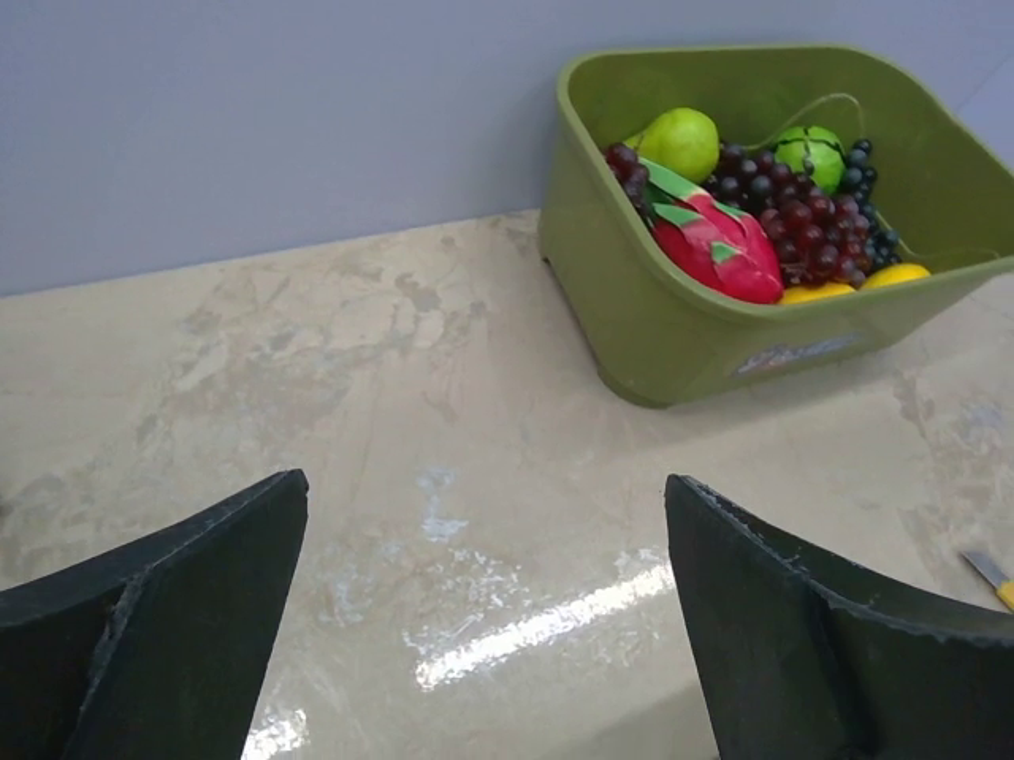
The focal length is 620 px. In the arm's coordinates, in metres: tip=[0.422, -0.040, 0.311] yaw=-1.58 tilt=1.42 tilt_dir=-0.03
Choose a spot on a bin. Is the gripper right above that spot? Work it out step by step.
Bin: pixel (697, 325)
Where the gripper would land: (426, 673)
Error right in the image ≈ 0.155 m
Error up in the image ≈ 0.193 m
Image right, in the arm's axes = (cos(yaw), sin(yaw)) = (cos(-1.58), sin(-1.58)) = (-0.009, -1.000)
Image up, in the arm's axes = (-sin(yaw), cos(yaw)) = (1.000, -0.009)
Move = error right * image right + error up * image up = 0.155 * (-0.009, -1.000) + 0.193 * (1.000, -0.009) = (0.192, -0.157) m
Target = tip + move = (0.422, -0.040) + (0.192, -0.157) = (0.614, -0.197) m
Length of the move = sqrt(0.192^2 + (-0.157)^2) = 0.248 m
Lined up (within 0.02 m)? 0.248 >= 0.02, so no
